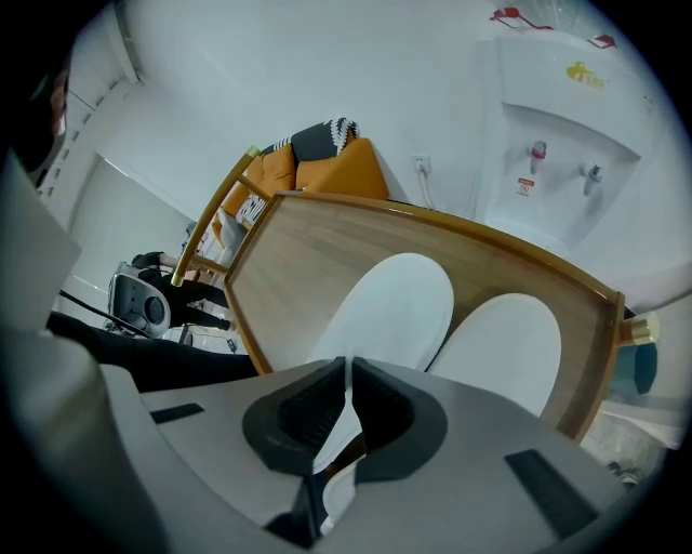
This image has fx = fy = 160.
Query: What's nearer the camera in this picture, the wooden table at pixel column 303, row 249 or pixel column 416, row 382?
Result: Pixel column 416, row 382
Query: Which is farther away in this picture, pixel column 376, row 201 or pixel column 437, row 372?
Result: Pixel column 376, row 201
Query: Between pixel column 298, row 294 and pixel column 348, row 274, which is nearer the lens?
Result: Pixel column 348, row 274
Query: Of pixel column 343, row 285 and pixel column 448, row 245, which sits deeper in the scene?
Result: Pixel column 343, row 285
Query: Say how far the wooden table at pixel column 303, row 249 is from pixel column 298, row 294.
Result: Around 8.1 cm
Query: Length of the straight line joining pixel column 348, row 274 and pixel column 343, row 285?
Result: Around 1.5 cm
